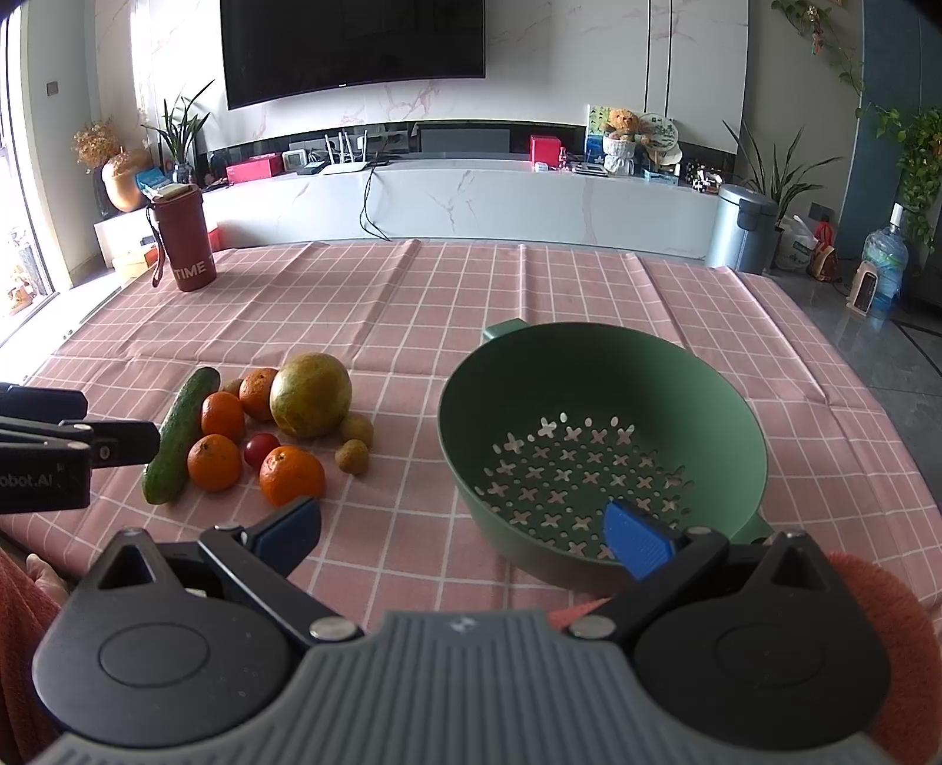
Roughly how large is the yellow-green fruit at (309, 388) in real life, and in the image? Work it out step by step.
True span ≈ 6.2 cm
Opposite edges: (305, 354), (315, 436)
Span in the image = √((315 - 305)² + (436 - 354)²) = 83 px
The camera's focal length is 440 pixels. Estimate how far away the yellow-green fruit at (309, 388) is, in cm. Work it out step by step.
Distance = focal length × true span / span in the image = 440 × 6.2 / 83 = 32.9 cm
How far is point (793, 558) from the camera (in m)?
0.068
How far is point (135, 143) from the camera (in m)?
1.635
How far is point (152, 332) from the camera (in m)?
0.484
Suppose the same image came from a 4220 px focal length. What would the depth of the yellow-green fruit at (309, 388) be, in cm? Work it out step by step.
Distance = focal length × true span / span in the image = 4220 × 6.2 / 83 = 315.2 cm
